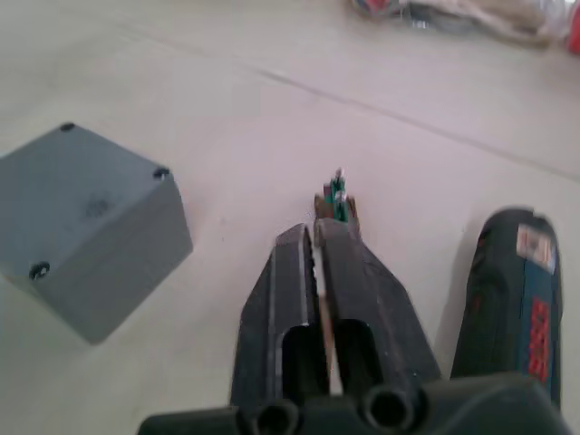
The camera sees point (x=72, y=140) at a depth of 15.3 cm.
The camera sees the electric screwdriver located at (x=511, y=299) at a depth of 15.0 cm.
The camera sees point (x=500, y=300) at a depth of 15.1 cm.
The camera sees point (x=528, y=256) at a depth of 16.6 cm.
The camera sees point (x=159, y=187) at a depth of 14.6 cm.
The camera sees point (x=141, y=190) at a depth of 14.2 cm.
